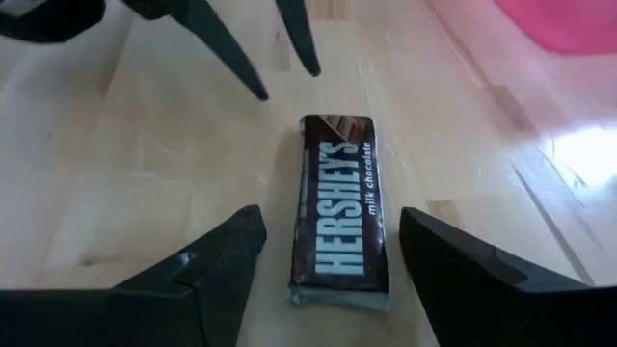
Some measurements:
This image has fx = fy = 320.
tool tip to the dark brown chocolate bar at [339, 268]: 2.2 cm
